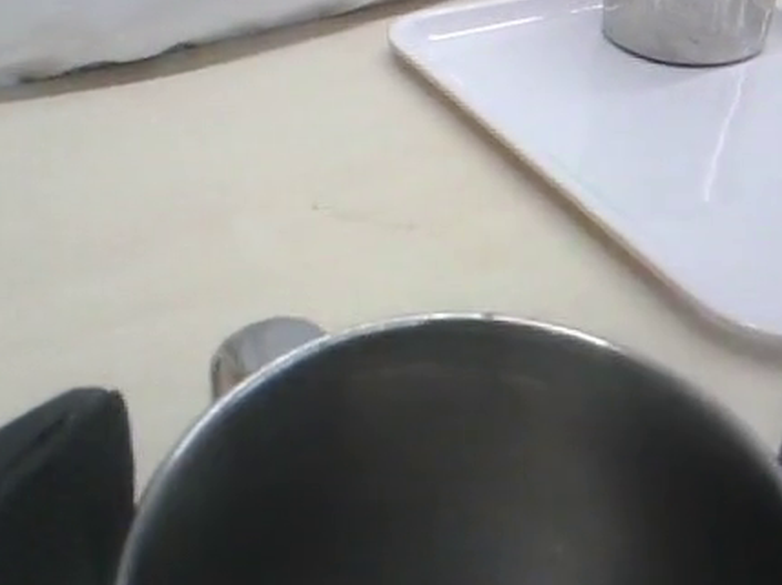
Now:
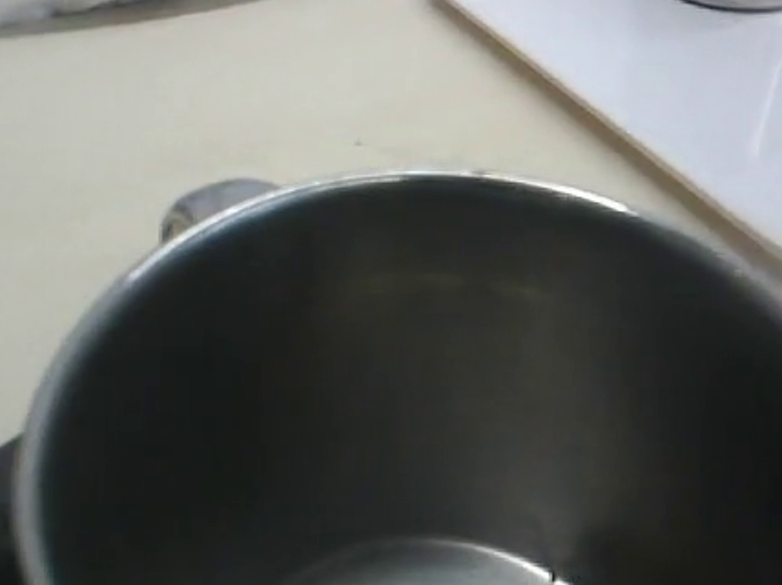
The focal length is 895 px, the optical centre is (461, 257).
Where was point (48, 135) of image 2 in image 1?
[18, 207]
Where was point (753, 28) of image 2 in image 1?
[703, 84]
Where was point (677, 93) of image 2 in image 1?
[627, 153]
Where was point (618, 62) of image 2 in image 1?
[572, 122]
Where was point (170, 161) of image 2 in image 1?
[136, 230]
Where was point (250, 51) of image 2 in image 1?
[217, 116]
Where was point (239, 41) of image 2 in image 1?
[207, 104]
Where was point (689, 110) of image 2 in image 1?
[638, 170]
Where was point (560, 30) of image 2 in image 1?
[517, 89]
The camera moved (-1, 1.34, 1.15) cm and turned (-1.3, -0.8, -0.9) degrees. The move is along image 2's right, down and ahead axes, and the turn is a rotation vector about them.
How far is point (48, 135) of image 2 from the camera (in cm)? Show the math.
In image 1: (18, 207)
Lens distortion: small
With the camera's turn undone = (18, 207) rotated by (1.3, 0.8, 0.9) degrees = (34, 180)
Disparity in y = 180 − 135 = 45 px
Pixels from centre = 180 − 257 = -77 px
Depth = (focal length × move down − pixels from centre × move ahead) ÷ disparity = (895 × 1.34 − (-77) × 1.15) ÷ 45 = (1199.3 − (-88.55)) ÷ 45 = 1287.85 ÷ 45 = 28.6 cm
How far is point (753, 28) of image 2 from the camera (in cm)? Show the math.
In image 1: (703, 84)
Lens distortion: small
With the camera's turn undone = (703, 84) rotated by (1.3, 0.8, 0.9) degrees = (720, 66)
Disparity in y = 66 − 28 = 38 px
Pixels from centre = 66 − 257 = -191 px
Depth = (focal length × move down − pixels from centre × move ahead) ÷ disparity = (895 × 1.34 − (-191) × 1.15) ÷ 38 = (1199.3 − (-219.65)) ÷ 38 = 1418.95 ÷ 38 = 37.3 cm
